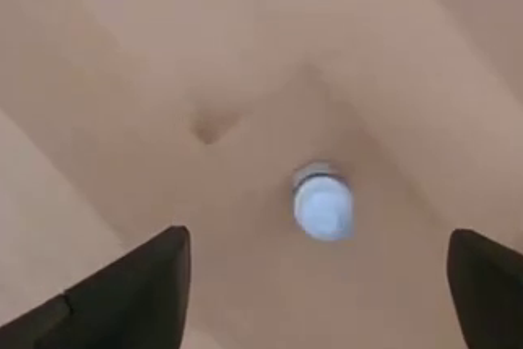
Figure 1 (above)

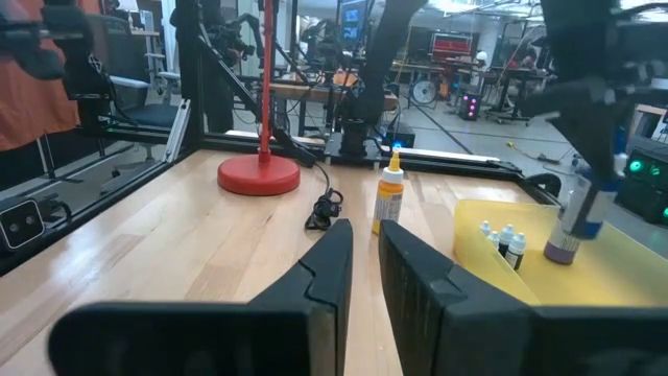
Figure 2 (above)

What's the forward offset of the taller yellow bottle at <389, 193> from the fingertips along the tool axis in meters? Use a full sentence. Depth-wise, along the approach, the taller yellow bottle at <389, 193> lies in front of the fingers by 0.314 m.
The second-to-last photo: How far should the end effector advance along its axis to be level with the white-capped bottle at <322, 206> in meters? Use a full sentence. Along where the gripper points, the separation between its tips and the white-capped bottle at <322, 206> is 0.043 m.
